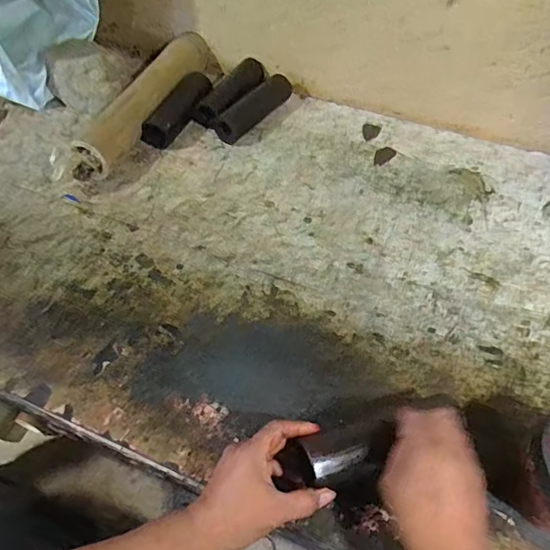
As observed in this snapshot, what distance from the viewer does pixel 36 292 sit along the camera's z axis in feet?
2.104

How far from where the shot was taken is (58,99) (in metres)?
0.916

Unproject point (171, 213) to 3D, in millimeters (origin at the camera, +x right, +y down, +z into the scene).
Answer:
(-164, -98, 752)

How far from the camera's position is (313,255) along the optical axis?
2.279 ft

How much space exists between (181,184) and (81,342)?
0.327 m

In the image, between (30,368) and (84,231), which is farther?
(84,231)

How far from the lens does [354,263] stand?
686 mm

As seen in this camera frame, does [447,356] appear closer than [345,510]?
No

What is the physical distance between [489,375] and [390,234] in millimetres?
255

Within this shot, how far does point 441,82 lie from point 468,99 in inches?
2.29

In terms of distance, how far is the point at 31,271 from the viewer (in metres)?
0.662

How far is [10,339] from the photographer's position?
0.604 meters

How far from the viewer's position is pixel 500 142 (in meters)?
0.871

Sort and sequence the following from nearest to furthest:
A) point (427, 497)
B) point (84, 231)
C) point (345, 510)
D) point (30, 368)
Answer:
point (427, 497) < point (345, 510) < point (30, 368) < point (84, 231)

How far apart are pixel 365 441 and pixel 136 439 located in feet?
0.829

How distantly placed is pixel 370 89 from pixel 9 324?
0.734 metres

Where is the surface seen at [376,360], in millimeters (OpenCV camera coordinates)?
(129, 108, 588)

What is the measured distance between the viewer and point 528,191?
2.576ft

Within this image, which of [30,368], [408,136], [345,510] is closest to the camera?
[345,510]

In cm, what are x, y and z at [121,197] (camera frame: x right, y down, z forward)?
(-25.1, -12.7, 77.6)

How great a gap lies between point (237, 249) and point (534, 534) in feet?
1.642

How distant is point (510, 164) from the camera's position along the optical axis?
833 mm
